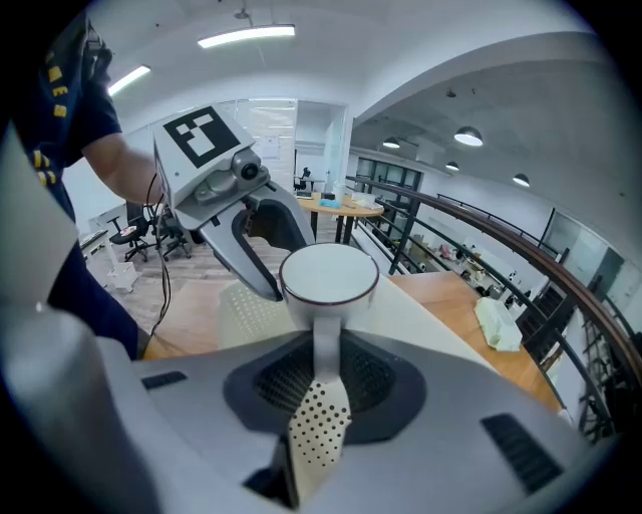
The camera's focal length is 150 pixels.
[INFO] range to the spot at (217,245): 0.11 meters
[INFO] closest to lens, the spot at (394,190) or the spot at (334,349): The spot at (334,349)
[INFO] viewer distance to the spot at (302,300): 0.10 meters
